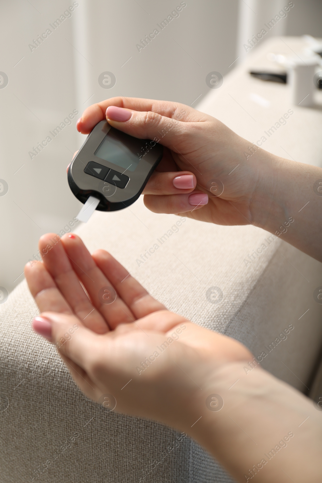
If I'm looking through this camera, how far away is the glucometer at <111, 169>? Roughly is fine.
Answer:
394mm
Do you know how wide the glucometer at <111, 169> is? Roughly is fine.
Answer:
53mm
